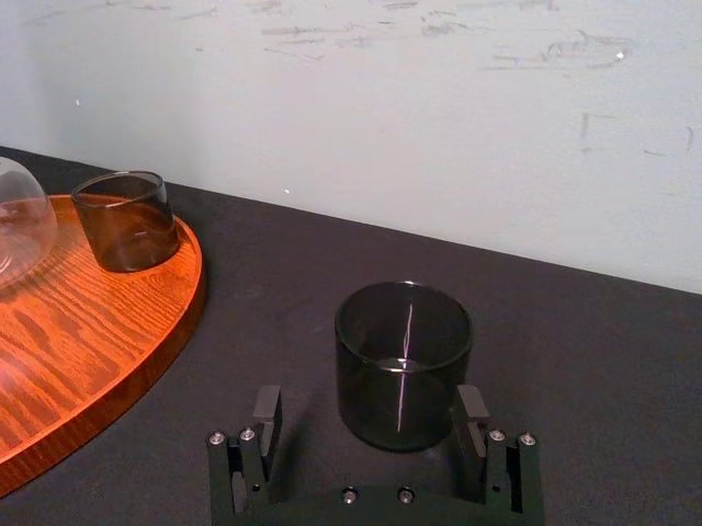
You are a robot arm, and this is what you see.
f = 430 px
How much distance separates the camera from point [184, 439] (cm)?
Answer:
22.1
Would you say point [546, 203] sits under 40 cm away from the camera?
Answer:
yep
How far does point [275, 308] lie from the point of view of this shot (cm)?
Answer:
31.1
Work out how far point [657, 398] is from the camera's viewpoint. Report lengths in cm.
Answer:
24.0
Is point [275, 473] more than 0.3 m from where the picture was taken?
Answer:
nope
